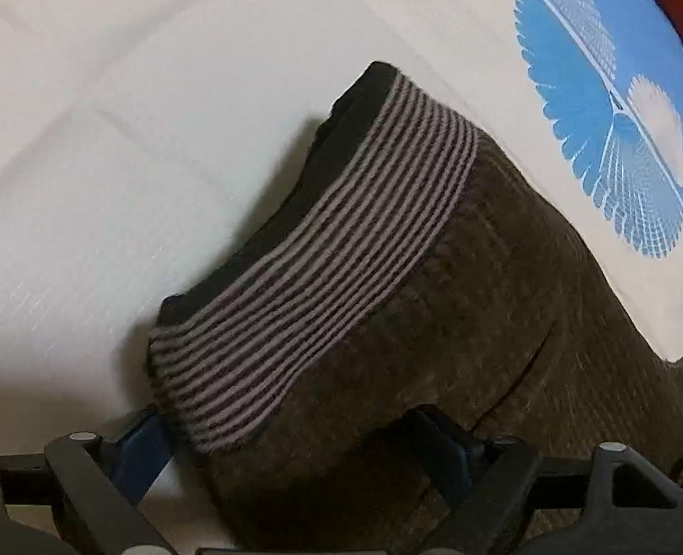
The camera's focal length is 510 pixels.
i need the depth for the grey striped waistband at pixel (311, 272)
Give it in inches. 5.1 inches
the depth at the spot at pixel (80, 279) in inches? 5.5 inches
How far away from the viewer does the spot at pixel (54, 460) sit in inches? 3.1 inches
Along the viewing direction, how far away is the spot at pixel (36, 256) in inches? 5.3 inches
